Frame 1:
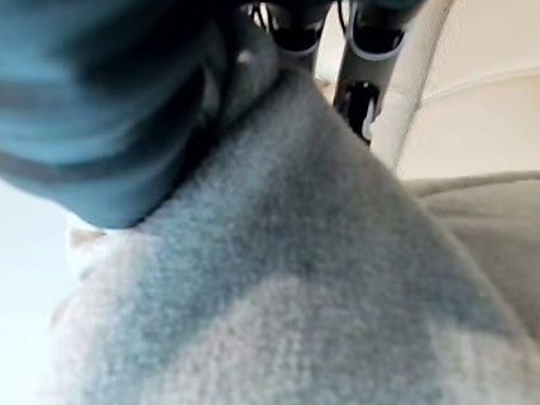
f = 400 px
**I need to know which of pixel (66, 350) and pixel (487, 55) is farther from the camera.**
Pixel (487, 55).

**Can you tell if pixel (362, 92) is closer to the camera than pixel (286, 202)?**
No.

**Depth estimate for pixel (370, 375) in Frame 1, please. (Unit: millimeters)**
~74 mm.

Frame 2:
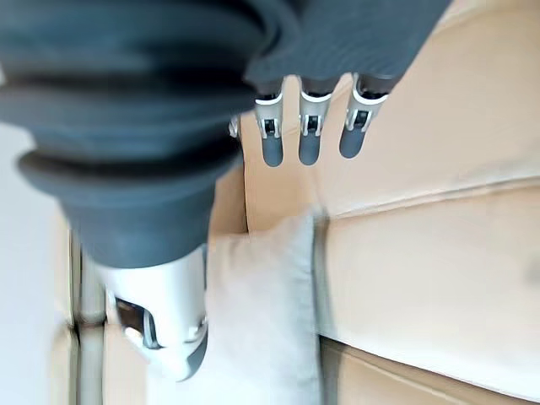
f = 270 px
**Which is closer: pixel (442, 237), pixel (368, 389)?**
Pixel (442, 237).

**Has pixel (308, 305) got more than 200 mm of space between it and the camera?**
Yes.

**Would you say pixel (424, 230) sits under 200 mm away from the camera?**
No.

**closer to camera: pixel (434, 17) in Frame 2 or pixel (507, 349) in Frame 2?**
Pixel (434, 17) in Frame 2.

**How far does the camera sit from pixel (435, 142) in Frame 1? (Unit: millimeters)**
~606 mm.

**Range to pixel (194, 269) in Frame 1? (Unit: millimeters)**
~75 mm.

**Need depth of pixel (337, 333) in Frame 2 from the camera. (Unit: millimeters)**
~408 mm.

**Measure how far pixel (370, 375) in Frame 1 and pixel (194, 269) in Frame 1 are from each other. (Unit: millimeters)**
~37 mm.

